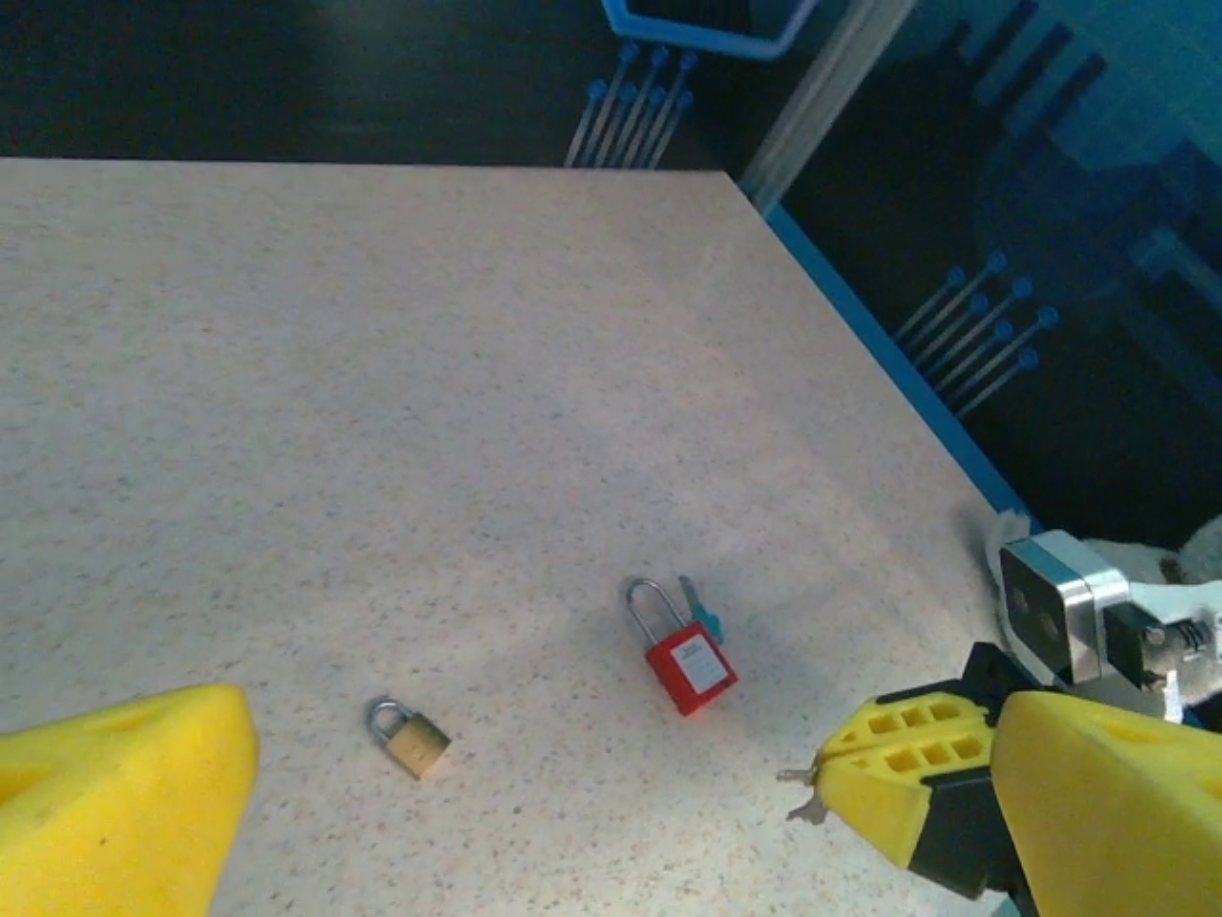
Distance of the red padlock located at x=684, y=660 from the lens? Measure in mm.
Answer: About 452 millimeters.
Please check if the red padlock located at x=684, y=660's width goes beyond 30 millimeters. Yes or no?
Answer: Yes.
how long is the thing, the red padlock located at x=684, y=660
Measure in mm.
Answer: I'd guess 91 millimeters.
